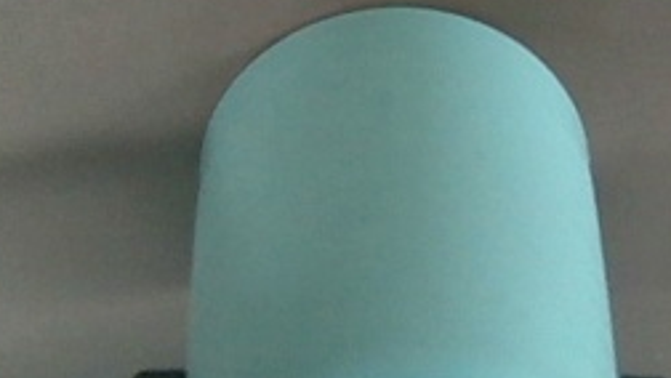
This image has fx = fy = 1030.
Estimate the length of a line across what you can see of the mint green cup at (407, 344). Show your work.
Real size: about 5.8 cm
Edges: (187, 344), (611, 344)
Size in the image = 611 - 187 = 424 px
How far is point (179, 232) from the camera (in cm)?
19.9
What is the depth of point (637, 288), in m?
0.21
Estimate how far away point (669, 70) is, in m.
0.19
